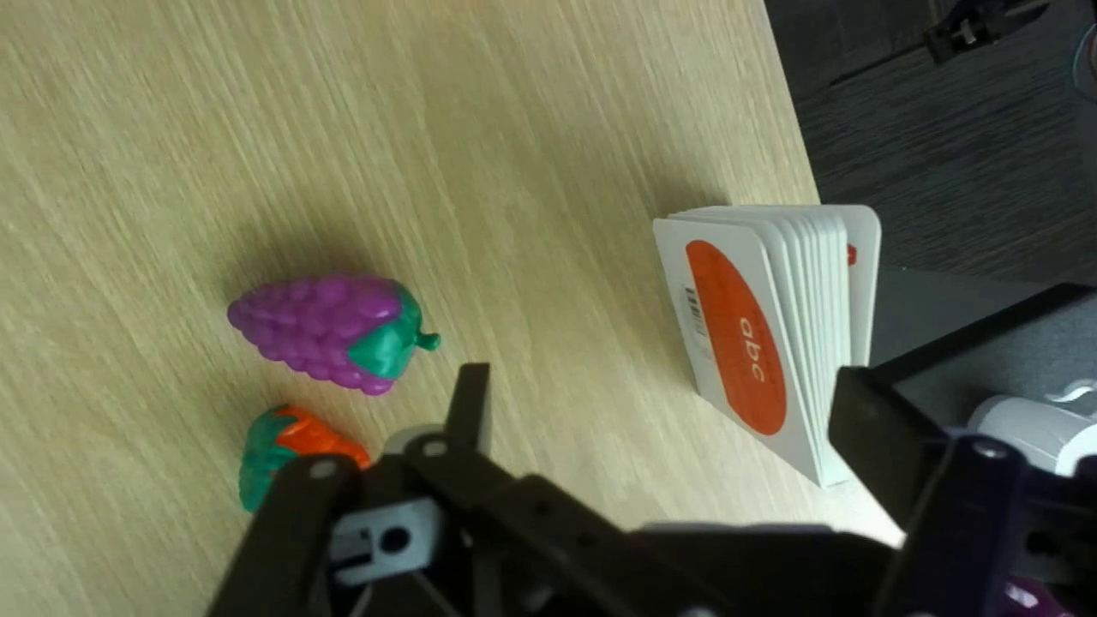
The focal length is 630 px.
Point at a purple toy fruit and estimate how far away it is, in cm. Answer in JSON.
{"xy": [332, 324], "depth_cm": 23.0}
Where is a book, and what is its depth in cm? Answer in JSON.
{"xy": [771, 266], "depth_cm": 19.6}
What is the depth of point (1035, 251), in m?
1.282
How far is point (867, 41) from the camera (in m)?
1.142
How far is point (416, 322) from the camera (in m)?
0.244
